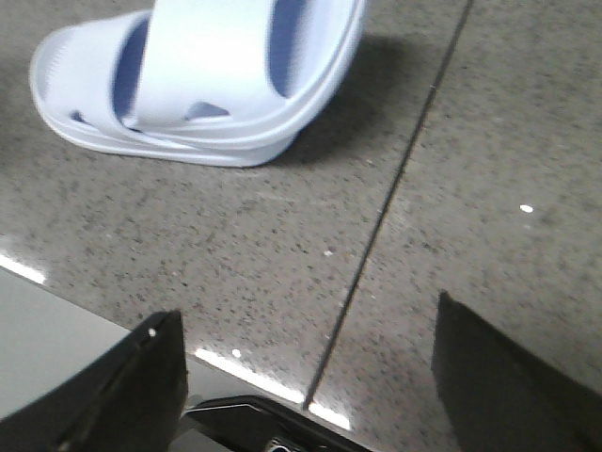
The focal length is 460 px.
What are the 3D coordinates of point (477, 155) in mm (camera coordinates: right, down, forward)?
(107, -35, 278)

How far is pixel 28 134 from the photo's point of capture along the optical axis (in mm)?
399

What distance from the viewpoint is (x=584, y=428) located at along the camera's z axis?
0.209 feet

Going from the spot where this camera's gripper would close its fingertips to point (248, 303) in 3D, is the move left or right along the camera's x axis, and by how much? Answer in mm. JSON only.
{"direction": "left", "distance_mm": 33}

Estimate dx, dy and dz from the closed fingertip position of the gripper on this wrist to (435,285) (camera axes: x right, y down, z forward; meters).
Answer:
(0.073, 0.007, 0.141)

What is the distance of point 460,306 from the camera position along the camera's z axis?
4.33 inches

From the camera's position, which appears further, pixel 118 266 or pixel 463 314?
pixel 118 266

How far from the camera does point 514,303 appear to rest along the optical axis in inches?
9.56

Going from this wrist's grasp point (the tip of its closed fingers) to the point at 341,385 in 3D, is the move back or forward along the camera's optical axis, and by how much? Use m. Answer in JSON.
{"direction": "forward", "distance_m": 0.135}

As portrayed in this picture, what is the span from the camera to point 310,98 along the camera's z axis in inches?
9.73

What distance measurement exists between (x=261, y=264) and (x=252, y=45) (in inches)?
5.06

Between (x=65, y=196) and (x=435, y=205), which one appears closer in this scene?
(x=435, y=205)

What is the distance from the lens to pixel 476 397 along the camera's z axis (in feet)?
0.301

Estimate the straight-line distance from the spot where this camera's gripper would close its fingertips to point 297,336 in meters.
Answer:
0.156

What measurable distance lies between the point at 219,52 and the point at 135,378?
200mm

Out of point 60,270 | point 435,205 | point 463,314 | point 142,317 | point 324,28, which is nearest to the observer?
point 463,314

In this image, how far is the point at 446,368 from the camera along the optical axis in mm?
106

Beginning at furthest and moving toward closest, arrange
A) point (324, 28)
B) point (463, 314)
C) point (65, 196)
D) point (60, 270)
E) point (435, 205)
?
point (65, 196) > point (60, 270) > point (435, 205) > point (324, 28) > point (463, 314)

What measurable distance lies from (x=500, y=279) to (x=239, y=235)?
15.8 centimetres

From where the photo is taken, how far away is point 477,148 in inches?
11.01

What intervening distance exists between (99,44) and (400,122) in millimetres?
210

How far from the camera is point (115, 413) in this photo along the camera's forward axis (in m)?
0.079

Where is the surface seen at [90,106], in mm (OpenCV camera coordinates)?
(-141, -73, 317)

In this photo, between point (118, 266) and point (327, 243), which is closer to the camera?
point (327, 243)

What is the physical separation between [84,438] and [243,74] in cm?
20.7

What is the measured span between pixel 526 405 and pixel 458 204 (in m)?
0.209

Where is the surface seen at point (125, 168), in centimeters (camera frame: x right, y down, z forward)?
(-13.1, -3.6, 35.3)
